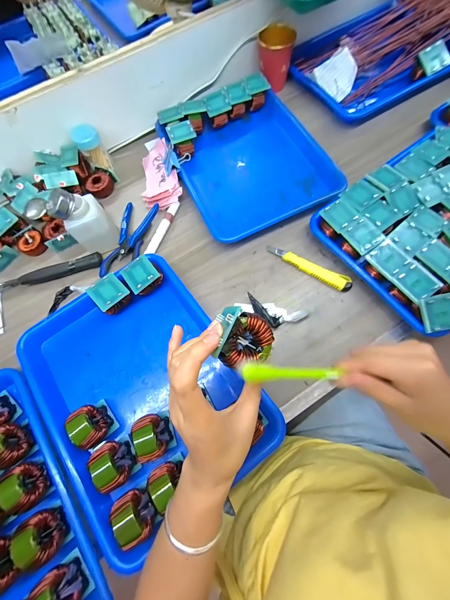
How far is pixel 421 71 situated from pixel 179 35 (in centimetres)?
50.1

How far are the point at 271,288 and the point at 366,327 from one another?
15.0cm

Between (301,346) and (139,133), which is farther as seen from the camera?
(139,133)

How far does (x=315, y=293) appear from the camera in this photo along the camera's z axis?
38.8 centimetres

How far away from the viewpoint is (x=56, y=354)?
0.377 metres

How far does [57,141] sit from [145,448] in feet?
1.771

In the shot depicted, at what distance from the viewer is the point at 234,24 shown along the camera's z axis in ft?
1.580

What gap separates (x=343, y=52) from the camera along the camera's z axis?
0.478m

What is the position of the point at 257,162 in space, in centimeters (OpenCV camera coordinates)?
(6.7, -28.3, 51.3)

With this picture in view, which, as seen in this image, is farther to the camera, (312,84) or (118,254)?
(312,84)

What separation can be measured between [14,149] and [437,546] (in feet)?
2.416

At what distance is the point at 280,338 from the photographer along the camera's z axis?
0.370 m

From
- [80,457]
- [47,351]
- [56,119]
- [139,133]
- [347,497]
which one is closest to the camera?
[347,497]

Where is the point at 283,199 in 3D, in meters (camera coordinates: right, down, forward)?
(0.107, -0.186, 0.462)

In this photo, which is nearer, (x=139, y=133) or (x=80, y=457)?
(x=80, y=457)

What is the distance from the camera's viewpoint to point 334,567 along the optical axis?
19.6 cm

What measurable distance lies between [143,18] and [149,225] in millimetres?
600

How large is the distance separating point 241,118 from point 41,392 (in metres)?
0.611

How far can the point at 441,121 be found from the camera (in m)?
0.472

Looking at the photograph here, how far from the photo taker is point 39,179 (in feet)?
1.428

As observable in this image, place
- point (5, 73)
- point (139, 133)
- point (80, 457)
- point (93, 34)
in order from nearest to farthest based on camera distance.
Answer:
point (80, 457), point (139, 133), point (93, 34), point (5, 73)

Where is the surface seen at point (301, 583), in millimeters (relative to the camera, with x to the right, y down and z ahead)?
(60, 222, 196)

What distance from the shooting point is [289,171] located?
484 millimetres
